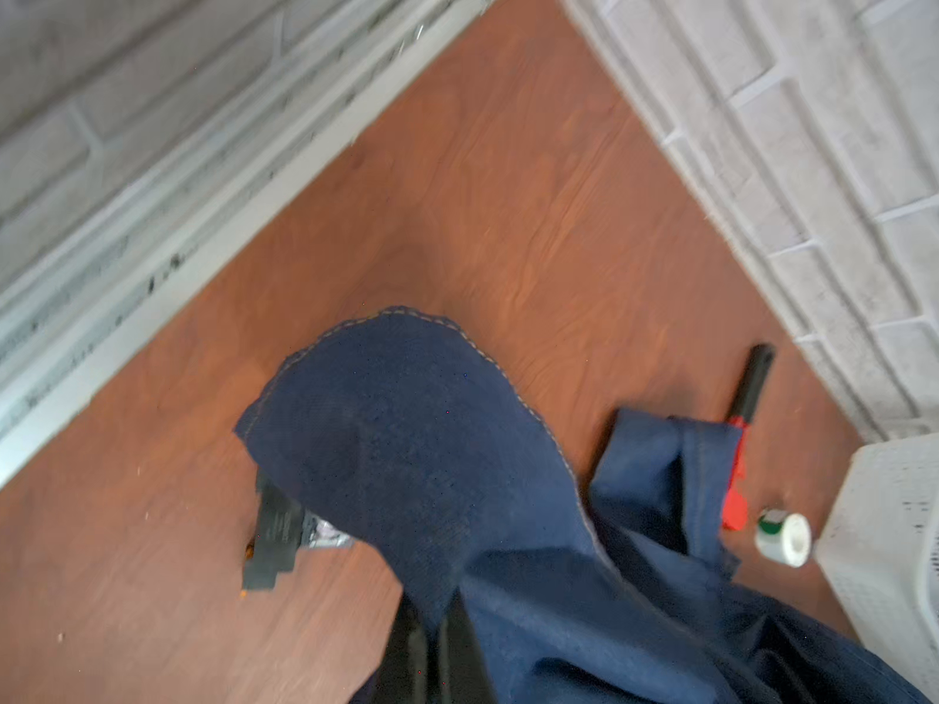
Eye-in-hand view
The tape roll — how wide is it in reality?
I'd estimate 6.4 centimeters.
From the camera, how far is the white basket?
Depth: 47.0 centimeters.
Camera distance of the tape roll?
Around 44.0 centimeters.
